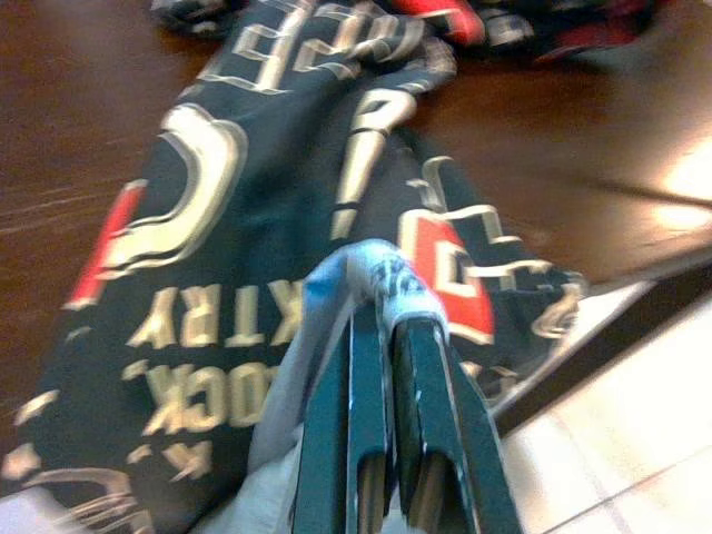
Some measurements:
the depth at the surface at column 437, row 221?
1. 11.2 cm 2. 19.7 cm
2
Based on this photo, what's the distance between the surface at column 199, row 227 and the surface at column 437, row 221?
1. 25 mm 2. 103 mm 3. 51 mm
2
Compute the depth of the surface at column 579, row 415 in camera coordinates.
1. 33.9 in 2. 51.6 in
1
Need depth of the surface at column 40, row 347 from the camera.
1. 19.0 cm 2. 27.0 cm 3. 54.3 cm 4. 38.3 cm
1
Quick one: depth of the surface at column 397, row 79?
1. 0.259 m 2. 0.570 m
1
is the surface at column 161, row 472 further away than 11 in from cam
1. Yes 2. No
2
